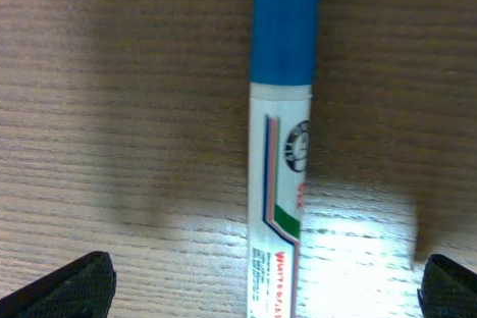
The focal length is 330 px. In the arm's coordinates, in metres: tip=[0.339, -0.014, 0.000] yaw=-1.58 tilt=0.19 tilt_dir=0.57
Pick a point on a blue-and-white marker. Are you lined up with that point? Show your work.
Blue-and-white marker: at (285, 1)
Going straight down, the gripper lands at: (261, 272)
Offset right in the image ≈ 0.005 m
Offset up in the image ≈ 0.071 m
Image right, in the arm's axes = (cos(yaw), sin(yaw)) = (cos(-1.58), sin(-1.58)) = (-0.009, -1.000)
Image up, in the arm's axes = (-sin(yaw), cos(yaw)) = (1.000, -0.009)
Move = offset right × image right + offset up × image up = 0.005 × (-0.009, -1.000) + 0.071 × (1.000, -0.009) = (0.071, -0.006) m
New position = tip + move = (0.339, -0.014) + (0.071, -0.006) = (0.410, -0.020) m
Distance to move = √(0.071² + (-0.006)²) = 0.071 m
Lined up (within 0.02 m)? 0.071 ≥ 0.02, so no
